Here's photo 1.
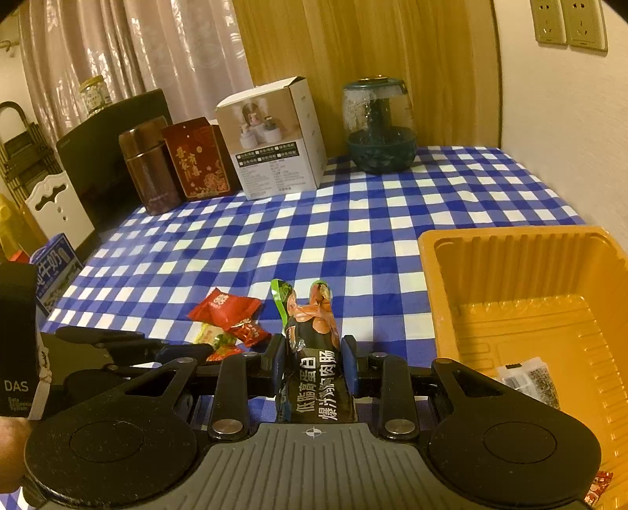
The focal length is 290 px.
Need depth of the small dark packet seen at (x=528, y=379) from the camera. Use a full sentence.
Measured from the camera, the small dark packet seen at (x=528, y=379) is 5.8 inches away.
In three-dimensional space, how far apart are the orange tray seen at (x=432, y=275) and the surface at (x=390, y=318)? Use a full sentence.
The vector from the orange tray seen at (x=432, y=275) to the surface at (x=390, y=318) has a length of 2.9 inches.
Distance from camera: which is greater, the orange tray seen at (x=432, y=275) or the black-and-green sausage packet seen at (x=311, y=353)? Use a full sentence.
Of the orange tray seen at (x=432, y=275) and the black-and-green sausage packet seen at (x=311, y=353), the more remote from the camera is the orange tray.
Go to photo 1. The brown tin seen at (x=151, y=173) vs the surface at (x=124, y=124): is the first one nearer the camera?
yes
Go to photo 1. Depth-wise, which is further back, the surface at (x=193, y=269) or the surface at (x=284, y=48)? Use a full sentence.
Checking the surface at (x=193, y=269) against the surface at (x=284, y=48), the farther from the camera turns out to be the surface at (x=284, y=48).
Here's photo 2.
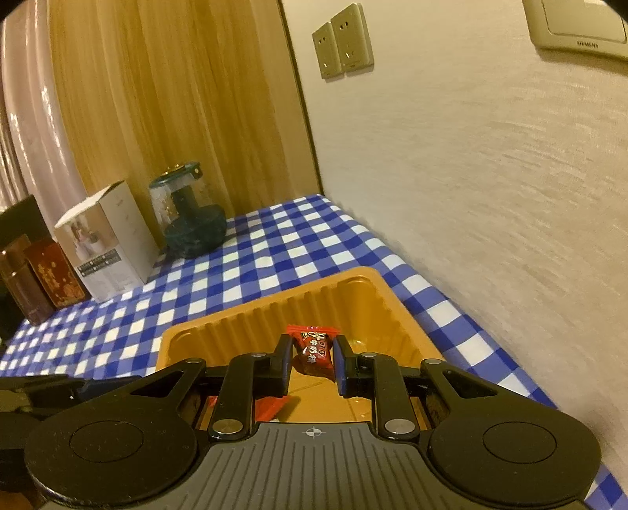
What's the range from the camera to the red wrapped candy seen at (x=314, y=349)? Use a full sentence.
The estimated depth of the red wrapped candy seen at (x=314, y=349) from the camera is 5.4 inches.
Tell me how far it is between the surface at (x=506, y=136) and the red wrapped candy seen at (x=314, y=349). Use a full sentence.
As the crow flies, the surface at (x=506, y=136) to the red wrapped candy seen at (x=314, y=349) is 7.5 inches.
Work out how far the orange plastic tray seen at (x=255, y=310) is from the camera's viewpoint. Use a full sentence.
The distance between the camera and the orange plastic tray seen at (x=255, y=310) comes out to 10.3 inches.
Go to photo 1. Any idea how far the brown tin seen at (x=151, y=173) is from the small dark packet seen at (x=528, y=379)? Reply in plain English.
Straight-line distance, the brown tin seen at (x=151, y=173) to the small dark packet seen at (x=528, y=379): 25.5 inches.
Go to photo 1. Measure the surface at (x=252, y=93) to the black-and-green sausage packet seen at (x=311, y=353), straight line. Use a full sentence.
The Euclidean distance from the surface at (x=252, y=93) to the black-and-green sausage packet seen at (x=311, y=353) measures 16.6 inches.
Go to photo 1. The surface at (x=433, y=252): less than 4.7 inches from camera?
no
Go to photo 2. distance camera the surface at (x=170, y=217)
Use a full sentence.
The camera sees the surface at (x=170, y=217) at a depth of 18.4 inches.
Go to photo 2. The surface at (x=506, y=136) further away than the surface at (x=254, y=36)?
no
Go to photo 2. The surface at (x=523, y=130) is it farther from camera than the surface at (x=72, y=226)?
no
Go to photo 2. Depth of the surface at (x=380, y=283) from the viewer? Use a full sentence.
From where the picture was taken, the surface at (x=380, y=283) is about 10.0 inches away.
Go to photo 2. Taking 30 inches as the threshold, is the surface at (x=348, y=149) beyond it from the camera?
no
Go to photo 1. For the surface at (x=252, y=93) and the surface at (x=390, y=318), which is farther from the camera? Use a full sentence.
Out of the surface at (x=252, y=93) and the surface at (x=390, y=318), the one further from the camera is the surface at (x=252, y=93).
